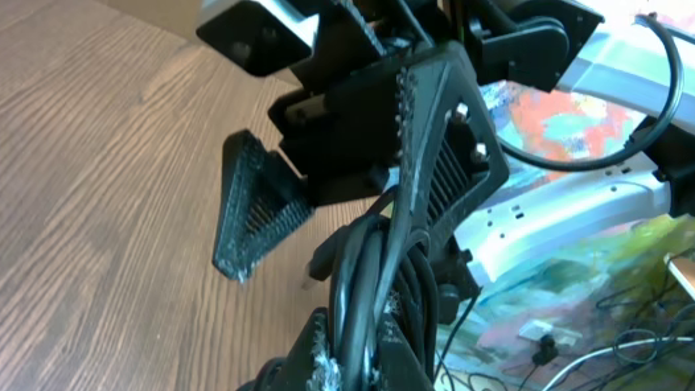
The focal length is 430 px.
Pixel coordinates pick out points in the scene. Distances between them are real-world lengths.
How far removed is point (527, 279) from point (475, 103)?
1.313m

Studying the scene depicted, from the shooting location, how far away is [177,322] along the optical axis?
17.03 inches

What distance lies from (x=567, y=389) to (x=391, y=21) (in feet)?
4.961

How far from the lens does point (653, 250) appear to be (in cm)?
125.8

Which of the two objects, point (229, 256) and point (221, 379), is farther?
point (221, 379)

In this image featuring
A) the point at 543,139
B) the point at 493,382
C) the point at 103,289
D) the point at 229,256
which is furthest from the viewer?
the point at 493,382

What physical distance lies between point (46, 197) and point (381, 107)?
1.400 ft

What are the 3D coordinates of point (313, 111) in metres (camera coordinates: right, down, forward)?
(-0.018, -0.045, 0.227)

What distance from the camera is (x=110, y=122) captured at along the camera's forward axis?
58.7cm

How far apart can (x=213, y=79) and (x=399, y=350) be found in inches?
30.93

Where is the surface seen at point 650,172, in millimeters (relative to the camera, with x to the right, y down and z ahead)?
(277, -21, 379)

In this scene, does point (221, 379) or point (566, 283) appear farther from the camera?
point (566, 283)

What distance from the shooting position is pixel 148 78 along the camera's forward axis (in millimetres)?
693

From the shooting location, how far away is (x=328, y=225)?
0.641 meters

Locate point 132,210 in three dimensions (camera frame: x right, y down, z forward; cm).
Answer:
(-24.7, 1.7, 50.2)

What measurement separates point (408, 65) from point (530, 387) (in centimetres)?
176.6

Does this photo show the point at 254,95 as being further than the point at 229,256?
Yes

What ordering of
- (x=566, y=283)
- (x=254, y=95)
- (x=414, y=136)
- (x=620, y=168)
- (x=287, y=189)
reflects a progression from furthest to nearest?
(x=566, y=283), (x=254, y=95), (x=620, y=168), (x=287, y=189), (x=414, y=136)

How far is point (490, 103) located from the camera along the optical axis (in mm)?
964

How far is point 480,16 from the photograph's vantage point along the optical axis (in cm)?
25.0

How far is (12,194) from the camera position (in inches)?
17.65

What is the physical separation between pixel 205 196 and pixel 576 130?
2.861 ft

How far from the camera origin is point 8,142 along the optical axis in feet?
1.611
